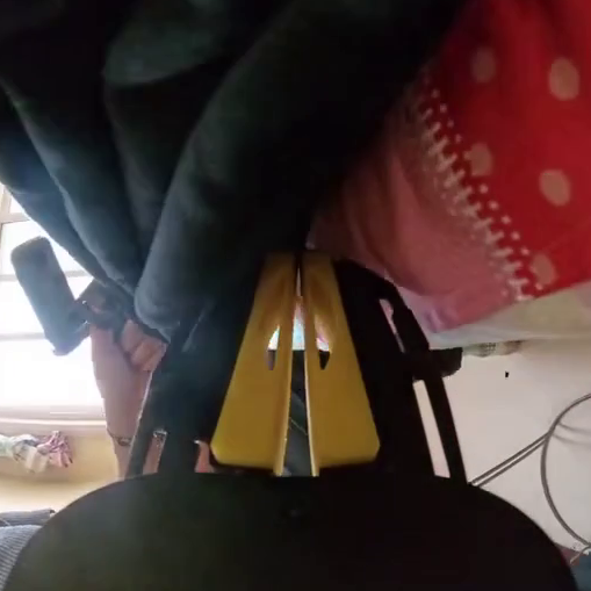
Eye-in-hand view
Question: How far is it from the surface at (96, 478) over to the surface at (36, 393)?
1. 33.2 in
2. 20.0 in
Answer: 1. 33.2 in

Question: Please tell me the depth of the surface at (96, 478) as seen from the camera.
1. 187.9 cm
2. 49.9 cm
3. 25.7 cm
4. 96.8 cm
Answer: 1. 187.9 cm

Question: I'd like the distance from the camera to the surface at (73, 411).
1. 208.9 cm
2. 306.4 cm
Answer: 1. 208.9 cm

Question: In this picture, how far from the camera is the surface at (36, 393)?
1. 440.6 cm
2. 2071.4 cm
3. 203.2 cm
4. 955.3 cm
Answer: 3. 203.2 cm

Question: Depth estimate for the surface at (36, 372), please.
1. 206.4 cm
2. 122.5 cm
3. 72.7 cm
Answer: 1. 206.4 cm

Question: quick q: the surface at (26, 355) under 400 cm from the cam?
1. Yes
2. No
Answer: 1. Yes

